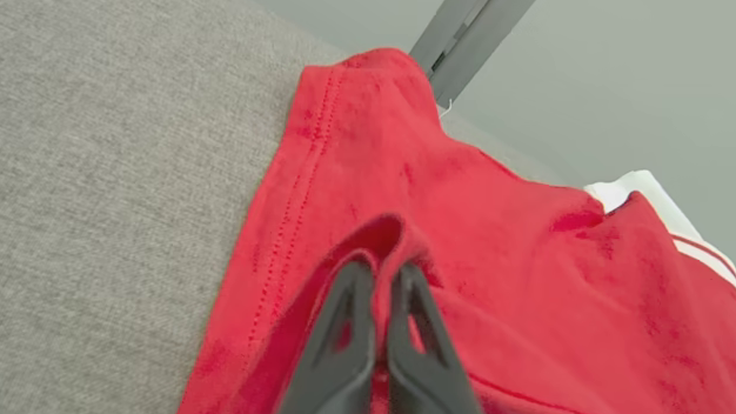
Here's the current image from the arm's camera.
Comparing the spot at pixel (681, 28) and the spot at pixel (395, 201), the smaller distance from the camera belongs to the spot at pixel (395, 201).
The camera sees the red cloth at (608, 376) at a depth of 22.3 centimetres.
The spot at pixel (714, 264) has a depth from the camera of 34.1 centimetres.
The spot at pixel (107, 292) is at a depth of 13.9 centimetres.
